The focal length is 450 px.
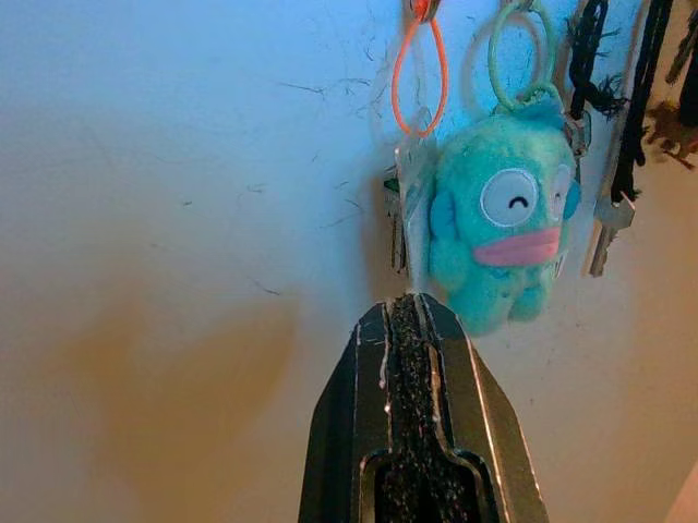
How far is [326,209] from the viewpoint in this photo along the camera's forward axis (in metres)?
0.143

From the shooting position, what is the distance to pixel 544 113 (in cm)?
14.6

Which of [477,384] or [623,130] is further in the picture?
[623,130]

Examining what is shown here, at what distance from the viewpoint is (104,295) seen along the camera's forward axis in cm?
12.4

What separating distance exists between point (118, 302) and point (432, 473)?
0.102 meters

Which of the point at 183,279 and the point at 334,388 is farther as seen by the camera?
the point at 183,279

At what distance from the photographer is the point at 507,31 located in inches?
5.82

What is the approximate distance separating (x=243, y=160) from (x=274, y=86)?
2.2 cm

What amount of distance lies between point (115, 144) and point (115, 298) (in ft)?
0.141

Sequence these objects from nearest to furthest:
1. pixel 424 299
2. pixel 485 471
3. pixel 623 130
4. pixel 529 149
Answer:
1. pixel 485 471
2. pixel 424 299
3. pixel 529 149
4. pixel 623 130

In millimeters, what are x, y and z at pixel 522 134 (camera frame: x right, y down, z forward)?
(52, -39, 136)

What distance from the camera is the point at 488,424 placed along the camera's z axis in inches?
2.70

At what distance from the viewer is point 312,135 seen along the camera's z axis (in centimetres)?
13.2

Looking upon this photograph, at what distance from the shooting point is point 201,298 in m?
0.136

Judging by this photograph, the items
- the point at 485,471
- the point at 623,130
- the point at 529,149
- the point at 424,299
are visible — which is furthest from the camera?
the point at 623,130

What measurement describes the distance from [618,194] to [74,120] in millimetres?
207

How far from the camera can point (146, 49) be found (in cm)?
10.5

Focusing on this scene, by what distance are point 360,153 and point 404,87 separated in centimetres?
2.4

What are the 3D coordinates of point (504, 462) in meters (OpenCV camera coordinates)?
(0.022, 0.029, 0.064)

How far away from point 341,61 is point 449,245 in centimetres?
6.5

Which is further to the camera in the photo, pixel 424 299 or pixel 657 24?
pixel 657 24

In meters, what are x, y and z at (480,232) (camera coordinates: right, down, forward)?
(0.040, -0.009, 0.140)

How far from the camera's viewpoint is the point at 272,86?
12.1 centimetres
